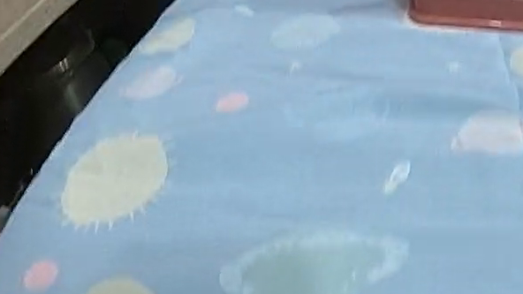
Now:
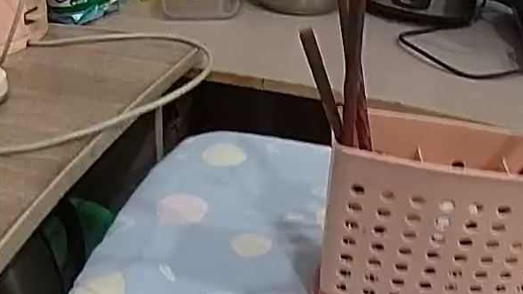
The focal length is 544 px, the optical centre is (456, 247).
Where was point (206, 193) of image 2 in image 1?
out of view
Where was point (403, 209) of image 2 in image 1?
out of view
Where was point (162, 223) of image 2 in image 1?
out of view
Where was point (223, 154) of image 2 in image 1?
out of view
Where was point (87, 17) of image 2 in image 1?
out of view
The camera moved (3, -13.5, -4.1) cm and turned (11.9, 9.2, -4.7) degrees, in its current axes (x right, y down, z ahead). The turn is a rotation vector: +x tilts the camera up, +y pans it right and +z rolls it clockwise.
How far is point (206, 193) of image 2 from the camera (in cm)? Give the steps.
Match in image 1: out of view, so can't triangulate
Depth: about 47.3 cm
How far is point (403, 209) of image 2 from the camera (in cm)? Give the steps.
Match in image 1: out of view, so can't triangulate
Depth: about 34.1 cm
